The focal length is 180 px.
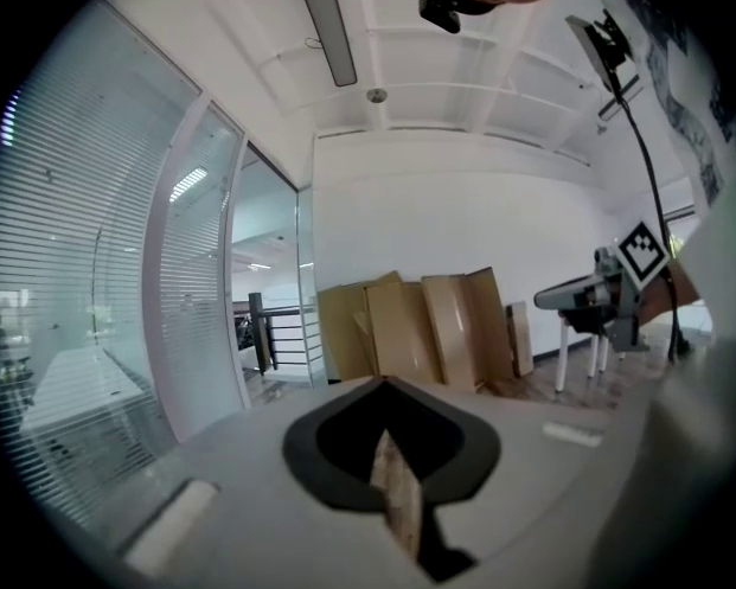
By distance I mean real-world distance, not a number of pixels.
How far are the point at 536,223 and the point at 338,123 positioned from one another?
2.96m

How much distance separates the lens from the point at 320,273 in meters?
1.86

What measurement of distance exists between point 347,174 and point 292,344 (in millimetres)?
2336

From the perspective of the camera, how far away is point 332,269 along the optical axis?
6.039ft

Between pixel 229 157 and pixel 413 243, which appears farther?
pixel 413 243

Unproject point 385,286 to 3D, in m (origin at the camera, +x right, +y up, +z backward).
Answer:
(0.157, 0.074, -1.567)

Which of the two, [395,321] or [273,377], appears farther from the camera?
[273,377]

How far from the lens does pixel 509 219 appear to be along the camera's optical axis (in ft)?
5.26

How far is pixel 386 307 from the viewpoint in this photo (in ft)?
4.95

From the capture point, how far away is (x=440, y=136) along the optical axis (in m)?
1.83

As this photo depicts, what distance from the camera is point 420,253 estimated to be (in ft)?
5.68

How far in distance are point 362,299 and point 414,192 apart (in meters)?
1.31

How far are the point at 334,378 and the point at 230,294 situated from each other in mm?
1300

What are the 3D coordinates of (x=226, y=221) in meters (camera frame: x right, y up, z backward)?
(-0.827, 0.422, -0.846)

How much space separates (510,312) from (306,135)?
3.10 meters

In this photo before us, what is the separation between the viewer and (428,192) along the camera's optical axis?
1752 mm

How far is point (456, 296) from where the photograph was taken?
5.056 ft

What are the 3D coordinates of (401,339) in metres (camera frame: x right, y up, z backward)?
(0.272, -0.373, -1.433)

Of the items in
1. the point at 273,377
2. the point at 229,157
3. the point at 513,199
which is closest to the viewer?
the point at 229,157

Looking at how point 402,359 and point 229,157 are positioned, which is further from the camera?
point 402,359

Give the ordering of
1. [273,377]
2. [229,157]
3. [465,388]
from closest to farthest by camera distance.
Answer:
[229,157] < [465,388] < [273,377]

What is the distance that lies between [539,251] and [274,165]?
9.428ft

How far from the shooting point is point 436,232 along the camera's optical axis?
1.72m
